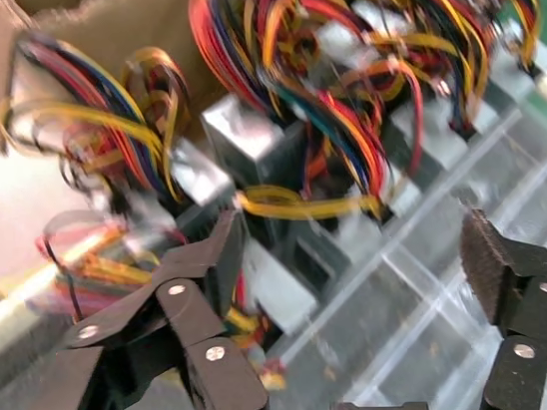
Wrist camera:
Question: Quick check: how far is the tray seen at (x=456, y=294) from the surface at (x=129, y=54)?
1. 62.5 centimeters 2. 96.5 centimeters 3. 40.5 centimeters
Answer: 3.

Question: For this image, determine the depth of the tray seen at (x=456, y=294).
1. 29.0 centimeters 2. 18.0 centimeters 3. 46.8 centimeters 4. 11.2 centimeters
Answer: 3.

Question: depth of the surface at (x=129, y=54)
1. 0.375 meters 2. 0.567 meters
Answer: 1.

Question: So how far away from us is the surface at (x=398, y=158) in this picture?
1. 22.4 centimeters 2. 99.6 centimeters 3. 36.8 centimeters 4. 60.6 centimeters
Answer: 3.

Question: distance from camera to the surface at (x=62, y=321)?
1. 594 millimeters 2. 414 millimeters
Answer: 2.

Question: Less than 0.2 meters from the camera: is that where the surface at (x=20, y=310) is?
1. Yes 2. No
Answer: 2.

